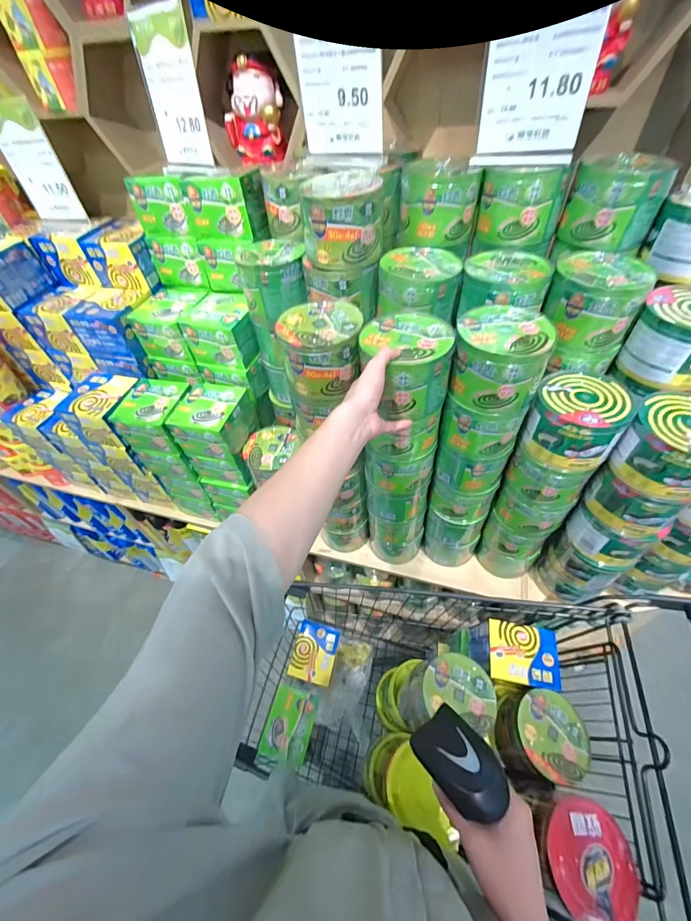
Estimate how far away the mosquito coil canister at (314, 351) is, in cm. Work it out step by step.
Endpoints: (324, 300), (325, 416)
Actual size ≈ 18.8 cm
Size in the image = sqrt((325 - 324)^2 + (416 - 300)^2) = 116 px
Focal length ≈ 360 px
Depth = focal length * actual size / size in the image = 360 * 18.8 / 116 = 58.3 cm
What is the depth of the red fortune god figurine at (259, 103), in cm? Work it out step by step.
Endpoints: (250, 54), (257, 166)
Actual size ≈ 26.0 cm
Size in the image = sqrt((257 - 250)^2 + (166 - 54)^2) = 112 px
Depth = focal length * actual size / size in the image = 360 * 26.0 / 112 = 83.6 cm
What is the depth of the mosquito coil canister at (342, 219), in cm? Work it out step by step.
Endpoints: (342, 170), (342, 270)
Actual size ≈ 16.8 cm
Size in the image = 270 - 170 = 100 px
Depth = focal length * actual size / size in the image = 360 * 16.8 / 100 = 60.5 cm
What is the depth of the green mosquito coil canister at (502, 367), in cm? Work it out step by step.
Endpoints: (501, 306), (501, 416)
Actual size ≈ 16.7 cm
Size in the image = 416 - 306 = 110 px
Depth = focal length * actual size / size in the image = 360 * 16.7 / 110 = 54.7 cm
